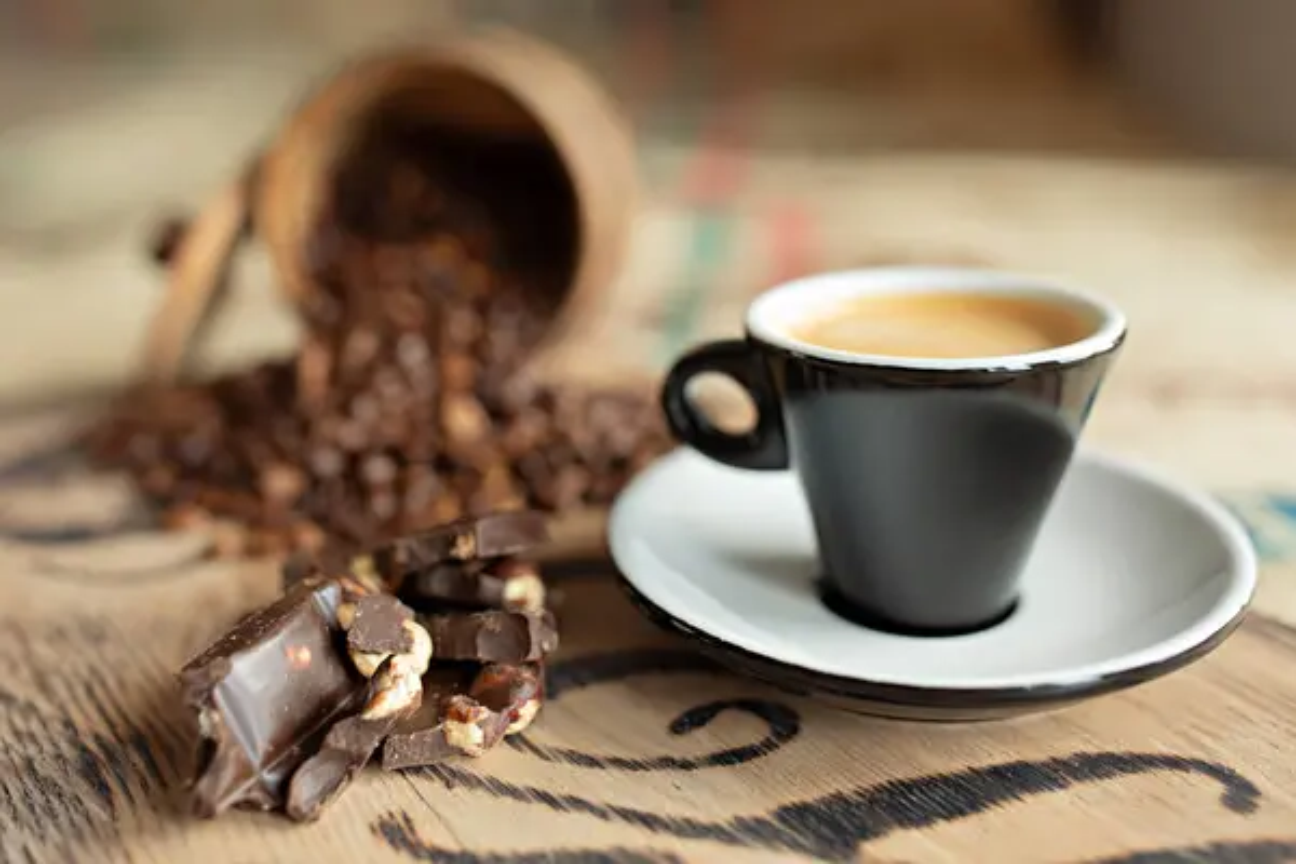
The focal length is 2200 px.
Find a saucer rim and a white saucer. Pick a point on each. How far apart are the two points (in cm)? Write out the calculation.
Saucer rim: at (1035, 679), depth ≈ 36.3 cm
White saucer: at (1050, 653), depth ≈ 39.8 cm
Gap in the image plane ≈ 0.9 cm
Depth gap = 39.8 − 36.3 = 3.5 cm
Distance = √(gap in the image plane² + depth gap²) = √(0.9² + 3.5²) = 3.6 cm
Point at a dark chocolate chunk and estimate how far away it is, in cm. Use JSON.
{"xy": [268, 698], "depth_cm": 37.3}
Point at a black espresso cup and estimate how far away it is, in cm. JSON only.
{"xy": [912, 428], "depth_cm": 39.0}
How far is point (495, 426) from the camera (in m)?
0.55
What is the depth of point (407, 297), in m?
0.59
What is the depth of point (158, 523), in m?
0.50
